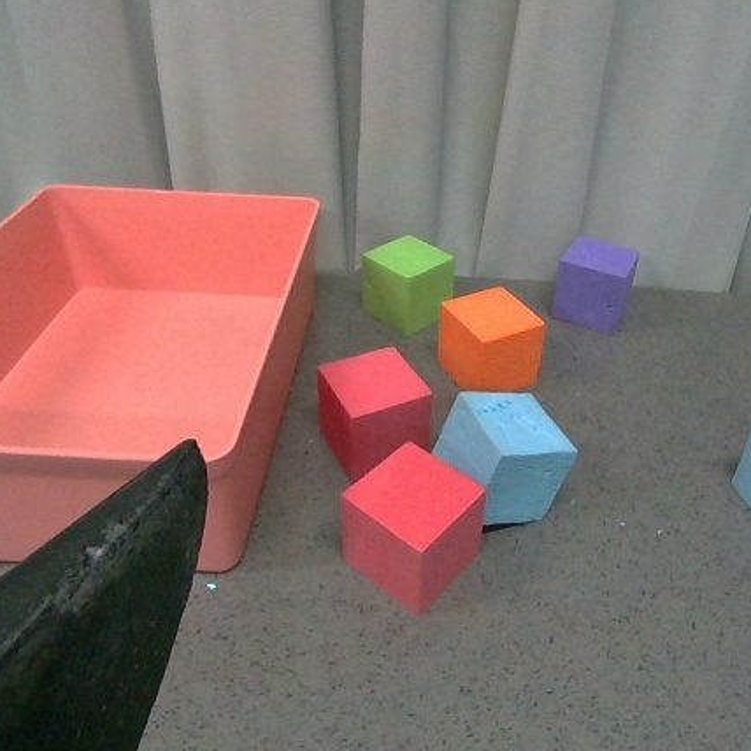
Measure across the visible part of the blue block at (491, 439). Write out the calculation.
True size ~ 9.0 cm
Edges: (458, 399), (548, 507)
Size in pixels = sqrt((548 - 458)**2 + (507 - 399)**2) = 141 px
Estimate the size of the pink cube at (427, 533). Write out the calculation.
True size ~ 8.3 cm
Edges: (357, 481), (468, 564)
Size in pixels = sqrt((468 - 357)**2 + (564 - 481)**2) = 139 px
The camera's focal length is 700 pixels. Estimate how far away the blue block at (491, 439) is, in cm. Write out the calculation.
Depth = focal length * true size / size in pixels = 700 * 9.0 / 141 = 44.7 cm
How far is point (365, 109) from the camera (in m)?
0.617
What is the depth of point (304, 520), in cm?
44.7
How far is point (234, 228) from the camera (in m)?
0.630
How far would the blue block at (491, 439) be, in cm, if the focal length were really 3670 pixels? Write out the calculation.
Depth = focal length * true size / size in pixels = 3670 * 9.0 / 141 = 234.3 cm
